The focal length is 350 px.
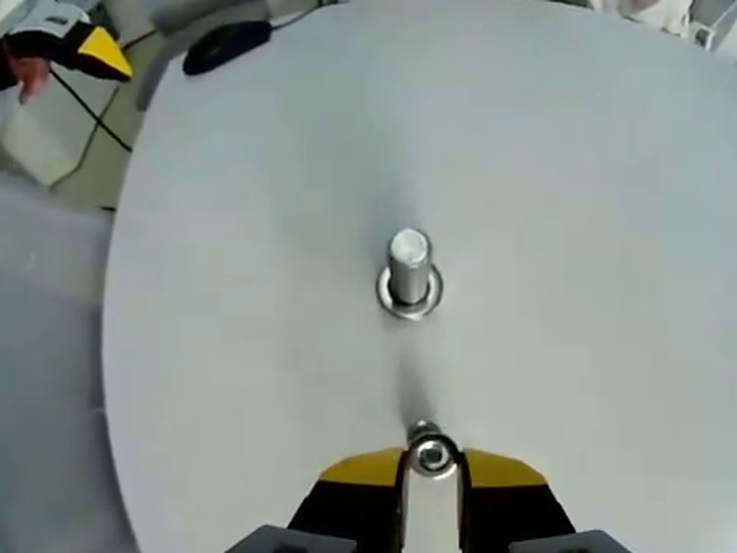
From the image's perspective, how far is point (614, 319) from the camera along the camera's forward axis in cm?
18.0

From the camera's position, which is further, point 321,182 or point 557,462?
point 321,182

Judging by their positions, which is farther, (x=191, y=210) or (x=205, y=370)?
(x=191, y=210)

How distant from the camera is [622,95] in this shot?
25.3cm

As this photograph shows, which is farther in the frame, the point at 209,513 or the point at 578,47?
the point at 578,47

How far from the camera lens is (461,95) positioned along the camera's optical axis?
0.843 ft

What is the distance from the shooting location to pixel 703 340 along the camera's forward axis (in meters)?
0.163

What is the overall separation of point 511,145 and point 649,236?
130mm

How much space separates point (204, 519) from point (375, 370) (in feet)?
0.515

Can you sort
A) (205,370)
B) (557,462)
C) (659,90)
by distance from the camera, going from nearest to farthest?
1. (557,462)
2. (205,370)
3. (659,90)

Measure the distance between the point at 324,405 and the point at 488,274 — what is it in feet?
0.409

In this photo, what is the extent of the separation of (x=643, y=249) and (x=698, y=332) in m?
0.081

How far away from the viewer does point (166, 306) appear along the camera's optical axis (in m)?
0.218

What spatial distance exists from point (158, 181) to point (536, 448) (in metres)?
0.355

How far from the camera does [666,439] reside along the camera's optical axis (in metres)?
0.146

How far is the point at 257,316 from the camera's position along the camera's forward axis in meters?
0.207

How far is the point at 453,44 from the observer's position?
287mm

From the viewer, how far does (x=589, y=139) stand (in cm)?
23.2

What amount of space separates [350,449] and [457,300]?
10.6 cm

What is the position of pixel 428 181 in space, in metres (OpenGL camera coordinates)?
(0.040, 0.066, -0.228)

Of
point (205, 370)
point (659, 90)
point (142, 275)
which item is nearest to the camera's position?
point (205, 370)

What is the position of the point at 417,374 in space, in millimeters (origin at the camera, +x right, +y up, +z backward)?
(26, -55, -185)

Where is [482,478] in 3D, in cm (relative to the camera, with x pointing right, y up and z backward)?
(3.1, -5.7, -8.1)
